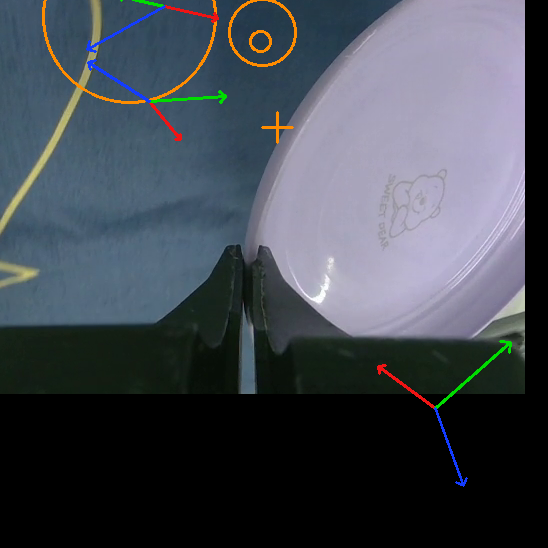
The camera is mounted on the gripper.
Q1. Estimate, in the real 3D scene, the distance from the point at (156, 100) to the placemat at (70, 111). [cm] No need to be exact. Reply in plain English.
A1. Around 5 cm, point to point.

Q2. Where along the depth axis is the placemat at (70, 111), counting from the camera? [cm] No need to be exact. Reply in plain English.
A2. The camera is 20 cm from the placemat at (70, 111).

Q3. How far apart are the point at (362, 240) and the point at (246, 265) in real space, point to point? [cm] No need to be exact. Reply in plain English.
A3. It comes to 8 cm.

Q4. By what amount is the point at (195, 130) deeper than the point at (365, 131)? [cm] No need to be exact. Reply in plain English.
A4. Looks like 9 cm.

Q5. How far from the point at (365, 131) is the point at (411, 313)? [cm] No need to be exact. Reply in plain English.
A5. I get 13 cm.

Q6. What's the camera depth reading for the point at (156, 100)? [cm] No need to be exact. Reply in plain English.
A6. 22 cm or so.

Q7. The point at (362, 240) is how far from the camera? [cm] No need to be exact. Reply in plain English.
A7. The depth is 19 cm.

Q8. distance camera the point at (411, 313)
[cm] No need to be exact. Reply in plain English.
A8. Its depth is about 23 cm.

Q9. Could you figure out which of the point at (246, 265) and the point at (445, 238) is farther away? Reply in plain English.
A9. the point at (445, 238)

